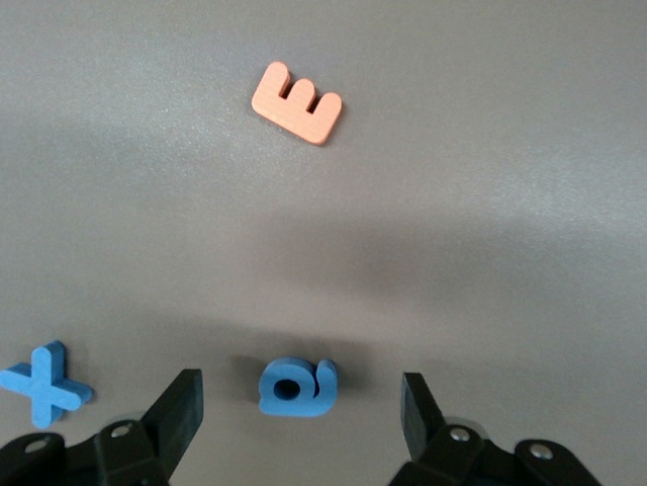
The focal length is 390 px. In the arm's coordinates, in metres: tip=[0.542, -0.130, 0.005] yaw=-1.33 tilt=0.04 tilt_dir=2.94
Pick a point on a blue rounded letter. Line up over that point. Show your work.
Blue rounded letter: pixel (296, 385)
Spot straight below the gripper: (302, 395)
Offset right in the picture ≈ -0.003 m
Offset up in the picture ≈ 0.002 m
Picture right, in the arm's axes = (cos(yaw), sin(yaw)) = (cos(-1.33), sin(-1.33)) = (0.238, -0.971)
Picture up, in the arm's axes = (-sin(yaw), cos(yaw)) = (0.971, 0.238)
Move = offset right · picture right + offset up · picture up = -0.003 · (0.238, -0.971) + 0.002 · (0.971, 0.238) = (0.001, 0.003) m
Goal = tip + move = (0.542, -0.130) + (0.001, 0.003) = (0.543, -0.127) m
Length of the move = √(0.001² + 0.003²) = 0.003 m
Lined up to begin with (within 0.02 m)? 0.003 < 0.02, so yes
